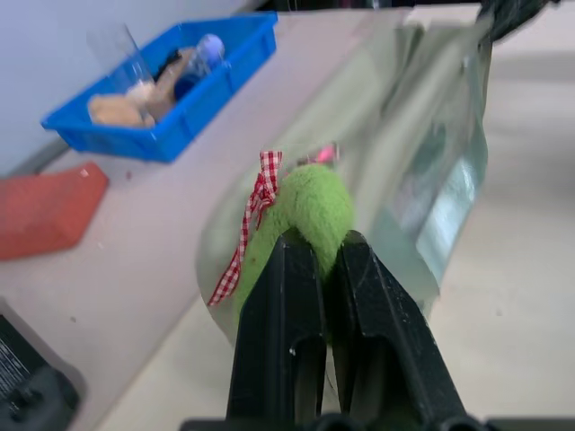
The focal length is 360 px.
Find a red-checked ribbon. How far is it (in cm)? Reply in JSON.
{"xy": [261, 193], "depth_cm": 11.3}
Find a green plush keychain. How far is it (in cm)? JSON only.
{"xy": [309, 206], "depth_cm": 8.7}
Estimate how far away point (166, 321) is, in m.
0.297
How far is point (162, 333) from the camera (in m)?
0.290
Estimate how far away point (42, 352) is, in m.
0.306
